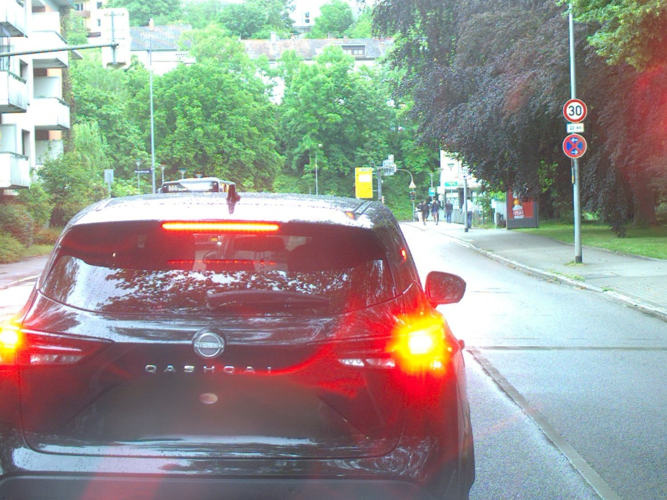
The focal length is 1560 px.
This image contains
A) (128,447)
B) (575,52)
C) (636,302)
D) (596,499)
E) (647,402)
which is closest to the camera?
(128,447)

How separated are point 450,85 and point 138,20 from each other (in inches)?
968

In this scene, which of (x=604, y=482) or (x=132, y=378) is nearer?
(x=132, y=378)

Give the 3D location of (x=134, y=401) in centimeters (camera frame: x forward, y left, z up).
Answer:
(522, 67, -50)

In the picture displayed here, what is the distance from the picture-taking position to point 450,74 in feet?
189

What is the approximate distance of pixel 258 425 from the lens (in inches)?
203

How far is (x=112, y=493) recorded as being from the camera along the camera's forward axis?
16.3 ft

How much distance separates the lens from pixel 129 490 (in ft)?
16.9

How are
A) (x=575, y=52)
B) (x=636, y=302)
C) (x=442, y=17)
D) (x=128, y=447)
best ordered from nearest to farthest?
1. (x=128, y=447)
2. (x=636, y=302)
3. (x=575, y=52)
4. (x=442, y=17)

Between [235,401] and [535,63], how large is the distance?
4275cm

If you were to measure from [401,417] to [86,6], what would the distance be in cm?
7288

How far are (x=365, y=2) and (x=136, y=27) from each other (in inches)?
1164

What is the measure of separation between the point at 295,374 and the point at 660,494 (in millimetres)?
4178

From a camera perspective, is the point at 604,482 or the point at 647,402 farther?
the point at 647,402

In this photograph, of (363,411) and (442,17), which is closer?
(363,411)

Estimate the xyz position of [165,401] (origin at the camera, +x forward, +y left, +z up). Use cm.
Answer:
(514, 55, -50)

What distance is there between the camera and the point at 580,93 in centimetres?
4709

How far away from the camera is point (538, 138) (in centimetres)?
5719

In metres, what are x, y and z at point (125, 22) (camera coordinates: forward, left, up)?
(35.34, 4.70, 5.13)

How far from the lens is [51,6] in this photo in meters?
69.8

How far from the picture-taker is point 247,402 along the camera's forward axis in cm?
515

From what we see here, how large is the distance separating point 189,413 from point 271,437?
0.28 meters

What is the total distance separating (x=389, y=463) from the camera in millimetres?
5199
